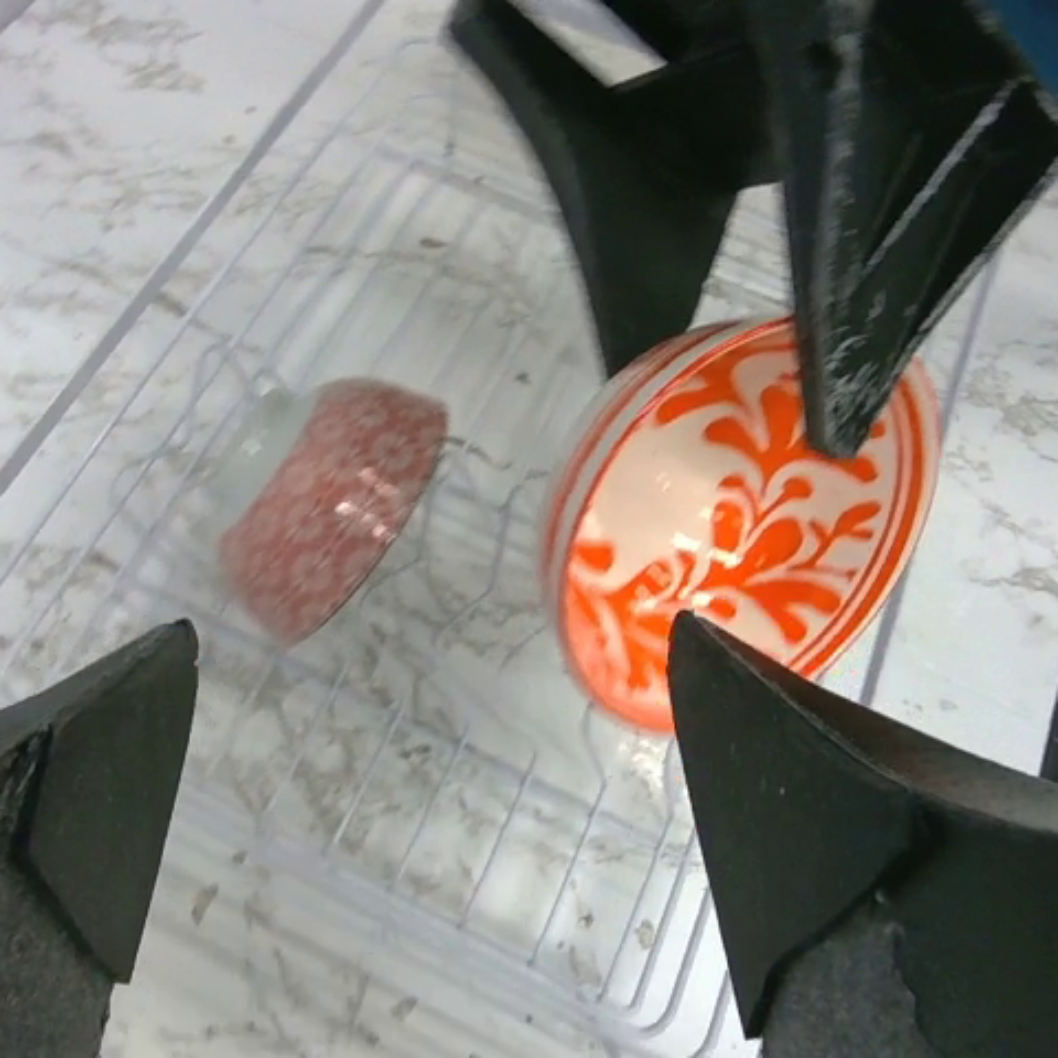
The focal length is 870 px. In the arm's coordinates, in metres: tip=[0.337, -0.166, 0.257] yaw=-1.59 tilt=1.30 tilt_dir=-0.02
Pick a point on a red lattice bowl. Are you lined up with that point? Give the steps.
Red lattice bowl: pixel (333, 508)
Going straight down, the gripper lands at: (435, 807)
Gap right in the image ≈ -0.035 m
Gap up in the image ≈ 0.083 m
Image right, in the arm's axes = (cos(yaw), sin(yaw)) = (cos(-1.59), sin(-1.59)) = (-0.019, -1.000)
Image up, in the arm's axes = (-sin(yaw), cos(yaw)) = (1.000, -0.019)
Move = gap right · image right + gap up · image up = -0.035 · (-0.019, -1.000) + 0.083 · (1.000, -0.019) = (0.084, 0.033) m
Goal = tip + move = (0.337, -0.166) + (0.084, 0.033) = (0.421, -0.133) m
Length of the move = √(0.084² + 0.033²) = 0.090 m
Lined up (within 0.02 m)? 0.090 ≥ 0.02, so no
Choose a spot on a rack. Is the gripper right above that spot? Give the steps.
Rack: pixel (384, 816)
Going straight down, the gripper lands at: (435, 807)
Gap right in the image ≈ -0.022 m
Gap up in the image ≈ -0.003 m
Image right, in the arm's axes = (cos(yaw), sin(yaw)) = (cos(-1.59), sin(-1.59)) = (-0.019, -1.000)
Image up, in the arm's axes = (-sin(yaw), cos(yaw)) = (1.000, -0.019)
Move = gap right · image right + gap up · image up = -0.022 · (-0.019, -1.000) + (-0.003) · (1.000, -0.019) = (-0.003, 0.022) m
Goal = tip + move = (0.337, -0.166) + (-0.003, 0.022) = (0.334, -0.144) m
Length of the move = √((-0.003)² + 0.022²) = 0.022 m
Lined up (within 0.02 m)? 0.022 ≥ 0.02, so no
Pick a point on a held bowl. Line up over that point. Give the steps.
Held bowl: pixel (750, 530)
Going straight down, the gripper lands at: (435, 807)
Gap right in the image ≈ 0.078 m
Gap up in the image ≈ 0.044 m
Image right, in the arm's axes = (cos(yaw), sin(yaw)) = (cos(-1.59), sin(-1.59)) = (-0.019, -1.000)
Image up, in the arm's axes = (-sin(yaw), cos(yaw)) = (1.000, -0.019)
Move = gap right · image right + gap up · image up = 0.078 · (-0.019, -1.000) + 0.044 · (1.000, -0.019) = (0.043, -0.079) m
Goal = tip + move = (0.337, -0.166) + (0.043, -0.079) = (0.380, -0.245) m
Length of the move = √(0.043² + (-0.079)²) = 0.090 m
Lined up before moving (within 0.02 m)? 0.090 ≥ 0.02, so no
